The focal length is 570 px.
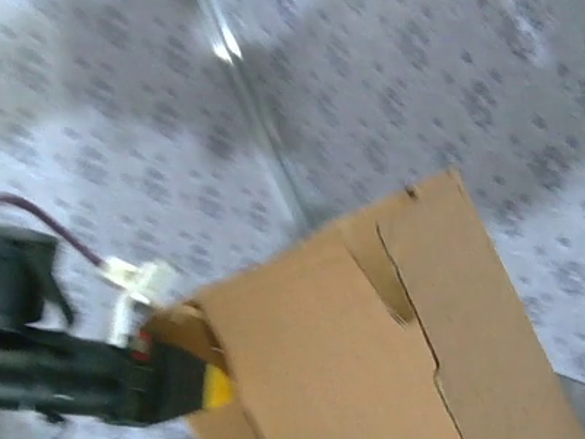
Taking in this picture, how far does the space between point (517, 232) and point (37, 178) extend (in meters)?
0.559

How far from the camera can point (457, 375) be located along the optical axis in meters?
0.173

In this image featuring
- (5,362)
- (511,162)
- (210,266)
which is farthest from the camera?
(210,266)

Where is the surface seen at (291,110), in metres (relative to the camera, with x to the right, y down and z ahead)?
(-0.002, -0.149, 0.797)

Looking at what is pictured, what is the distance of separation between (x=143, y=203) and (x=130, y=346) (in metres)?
0.394

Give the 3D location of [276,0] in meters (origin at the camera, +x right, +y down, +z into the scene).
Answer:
(-0.019, -0.254, 0.687)

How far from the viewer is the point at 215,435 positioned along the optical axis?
1.468 ft

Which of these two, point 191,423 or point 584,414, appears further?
point 584,414

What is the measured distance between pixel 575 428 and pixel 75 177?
0.651 m

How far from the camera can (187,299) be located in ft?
1.456

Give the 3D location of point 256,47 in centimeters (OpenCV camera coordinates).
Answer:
(-4.8, -22.7, 77.5)

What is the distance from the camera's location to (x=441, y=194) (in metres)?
0.197

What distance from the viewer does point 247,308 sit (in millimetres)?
402

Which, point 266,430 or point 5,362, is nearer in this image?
point 5,362

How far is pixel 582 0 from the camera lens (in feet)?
1.388

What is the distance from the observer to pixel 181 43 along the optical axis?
77.7cm

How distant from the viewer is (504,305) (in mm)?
200

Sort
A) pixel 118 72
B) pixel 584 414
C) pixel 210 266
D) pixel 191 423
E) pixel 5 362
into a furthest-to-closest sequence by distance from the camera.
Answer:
pixel 210 266 > pixel 118 72 > pixel 584 414 > pixel 191 423 > pixel 5 362

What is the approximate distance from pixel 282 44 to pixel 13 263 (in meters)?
0.467

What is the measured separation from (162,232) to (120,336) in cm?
39.4

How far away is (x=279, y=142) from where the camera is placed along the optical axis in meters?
0.860

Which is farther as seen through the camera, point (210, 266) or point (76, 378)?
point (210, 266)

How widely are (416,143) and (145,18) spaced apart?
0.381 meters
